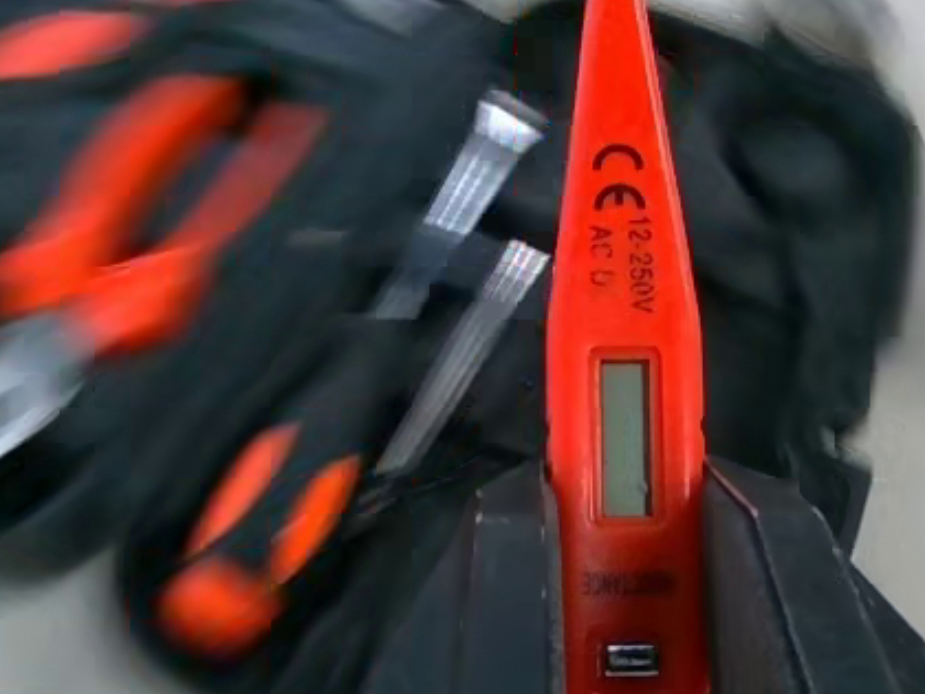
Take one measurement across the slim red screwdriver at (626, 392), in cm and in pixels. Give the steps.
Actual size ≈ 1.7 cm
Endpoints: (546, 395), (701, 391)
Apparent size = √((701 - 546)² + (395 - 391)²) = 155 px
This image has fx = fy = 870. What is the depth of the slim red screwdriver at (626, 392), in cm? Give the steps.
Distance = focal length · actual size / apparent size = 870 · 1.7 / 155 = 9.5 cm
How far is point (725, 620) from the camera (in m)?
0.081
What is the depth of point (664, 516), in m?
0.091
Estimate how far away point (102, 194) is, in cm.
20.0
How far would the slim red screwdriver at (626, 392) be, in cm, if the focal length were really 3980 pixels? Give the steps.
Distance = focal length · actual size / apparent size = 3980 · 1.7 / 155 = 43.7 cm
